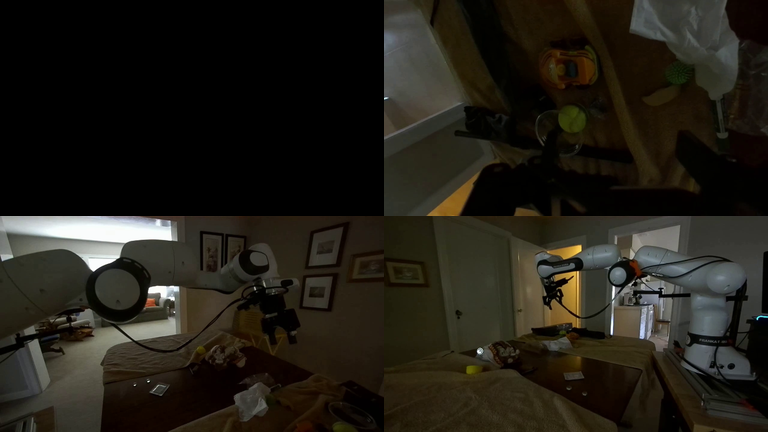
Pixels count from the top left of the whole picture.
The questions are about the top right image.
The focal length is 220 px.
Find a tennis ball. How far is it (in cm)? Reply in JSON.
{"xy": [573, 118], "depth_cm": 45.1}
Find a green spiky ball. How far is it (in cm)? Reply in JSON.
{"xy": [679, 73], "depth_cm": 35.0}
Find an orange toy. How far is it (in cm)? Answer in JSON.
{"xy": [570, 69], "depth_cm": 39.8}
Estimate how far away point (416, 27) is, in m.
1.587
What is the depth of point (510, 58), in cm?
49.5
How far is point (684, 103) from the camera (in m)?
0.391
